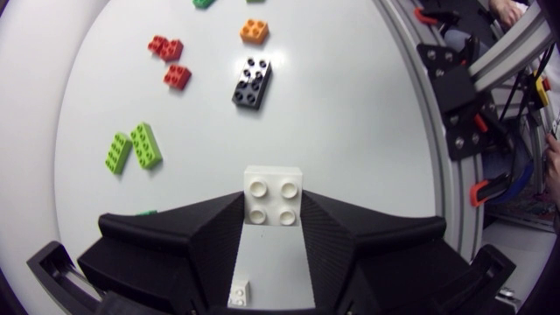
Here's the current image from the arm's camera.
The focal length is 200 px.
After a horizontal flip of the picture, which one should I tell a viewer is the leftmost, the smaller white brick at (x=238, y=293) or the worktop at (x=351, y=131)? the worktop
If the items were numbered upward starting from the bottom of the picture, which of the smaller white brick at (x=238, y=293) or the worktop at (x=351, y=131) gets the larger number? the worktop
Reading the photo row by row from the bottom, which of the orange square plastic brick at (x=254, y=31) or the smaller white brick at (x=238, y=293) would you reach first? the smaller white brick
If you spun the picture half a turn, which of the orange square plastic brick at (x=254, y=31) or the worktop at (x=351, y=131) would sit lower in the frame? the orange square plastic brick
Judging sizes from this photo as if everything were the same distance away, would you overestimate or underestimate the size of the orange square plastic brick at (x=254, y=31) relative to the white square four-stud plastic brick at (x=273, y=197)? underestimate
